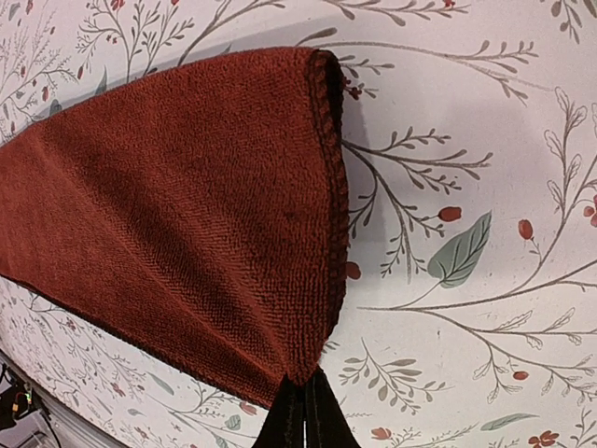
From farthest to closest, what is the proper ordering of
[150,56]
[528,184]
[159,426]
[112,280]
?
[159,426], [112,280], [150,56], [528,184]

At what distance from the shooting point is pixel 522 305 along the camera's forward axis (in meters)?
0.103

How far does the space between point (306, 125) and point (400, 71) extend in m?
0.039

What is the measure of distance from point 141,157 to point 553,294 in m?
0.188

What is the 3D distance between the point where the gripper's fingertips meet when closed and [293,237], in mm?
49

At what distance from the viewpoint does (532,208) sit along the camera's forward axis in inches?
3.70

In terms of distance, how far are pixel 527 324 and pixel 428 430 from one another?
0.257 feet

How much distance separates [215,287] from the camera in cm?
12.7

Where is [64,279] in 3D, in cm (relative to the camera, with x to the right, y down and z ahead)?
(-18.5, 4.5, 19.9)

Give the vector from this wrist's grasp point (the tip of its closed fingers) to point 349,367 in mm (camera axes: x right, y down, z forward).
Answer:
(22, 16, 44)

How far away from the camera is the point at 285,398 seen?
0.245 ft

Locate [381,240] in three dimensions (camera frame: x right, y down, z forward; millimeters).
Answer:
(30, 7, 117)

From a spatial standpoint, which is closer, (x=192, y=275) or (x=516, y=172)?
(x=516, y=172)

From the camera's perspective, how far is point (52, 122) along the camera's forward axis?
0.153m

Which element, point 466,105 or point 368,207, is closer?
point 466,105

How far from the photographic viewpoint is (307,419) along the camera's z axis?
6.9 centimetres

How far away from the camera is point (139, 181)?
0.441 feet

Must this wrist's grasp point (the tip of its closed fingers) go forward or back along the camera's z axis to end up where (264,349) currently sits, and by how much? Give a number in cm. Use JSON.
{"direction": "forward", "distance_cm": 2.6}

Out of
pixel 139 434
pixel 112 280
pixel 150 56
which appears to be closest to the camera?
pixel 150 56

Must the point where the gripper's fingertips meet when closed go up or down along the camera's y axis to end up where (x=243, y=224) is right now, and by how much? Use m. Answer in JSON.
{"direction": "up", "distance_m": 0.051}

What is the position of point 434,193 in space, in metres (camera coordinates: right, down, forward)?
(0.047, -0.010, 0.106)

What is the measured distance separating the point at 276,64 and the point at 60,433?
0.808 metres

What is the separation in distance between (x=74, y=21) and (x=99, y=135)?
0.309 ft

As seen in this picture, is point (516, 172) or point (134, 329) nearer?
point (516, 172)

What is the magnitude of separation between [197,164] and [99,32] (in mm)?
116

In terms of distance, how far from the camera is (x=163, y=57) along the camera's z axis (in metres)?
0.126

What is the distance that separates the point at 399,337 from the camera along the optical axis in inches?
4.92
